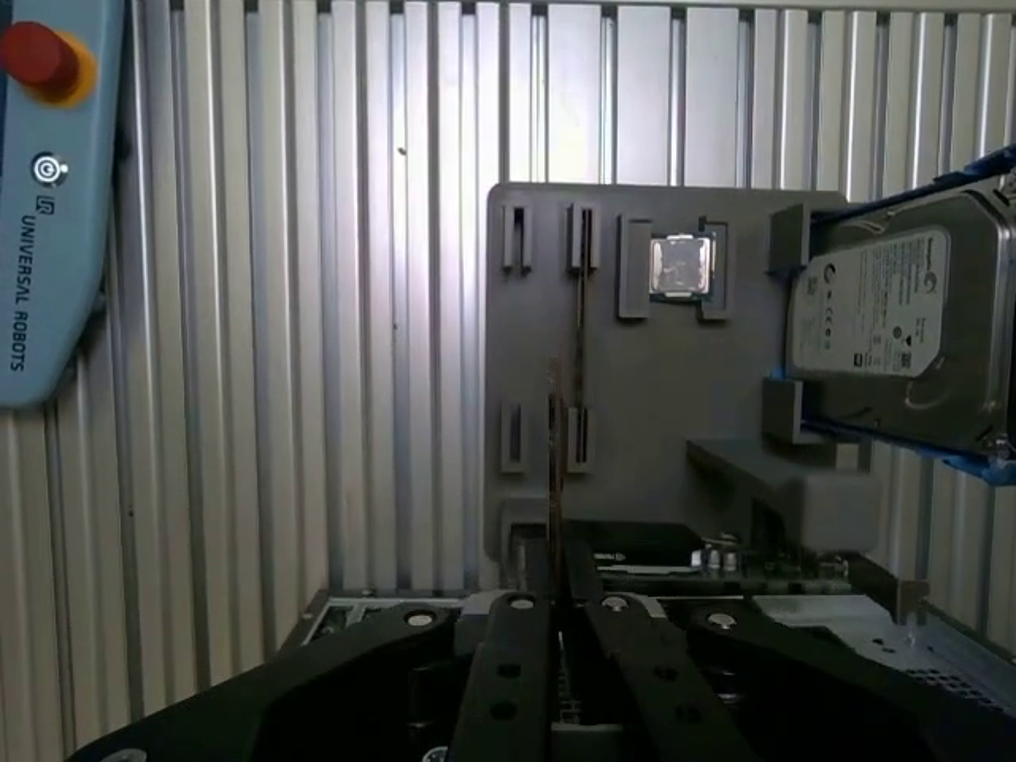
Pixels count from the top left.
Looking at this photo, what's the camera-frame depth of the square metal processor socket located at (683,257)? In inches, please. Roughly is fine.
13
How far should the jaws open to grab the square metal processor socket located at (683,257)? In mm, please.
33
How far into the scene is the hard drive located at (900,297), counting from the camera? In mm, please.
258
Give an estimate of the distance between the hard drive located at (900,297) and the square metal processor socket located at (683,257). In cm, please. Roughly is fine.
11
